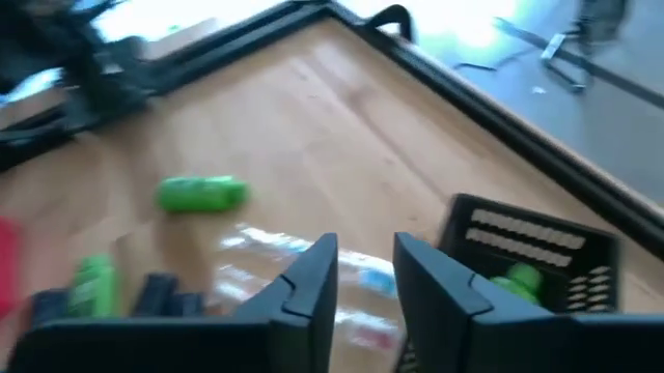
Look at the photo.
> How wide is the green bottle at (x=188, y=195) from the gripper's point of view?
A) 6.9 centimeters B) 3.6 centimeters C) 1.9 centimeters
B) 3.6 centimeters
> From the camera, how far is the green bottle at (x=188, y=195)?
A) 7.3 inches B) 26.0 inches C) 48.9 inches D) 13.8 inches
D) 13.8 inches
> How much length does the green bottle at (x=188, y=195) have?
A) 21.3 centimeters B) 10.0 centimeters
B) 10.0 centimeters
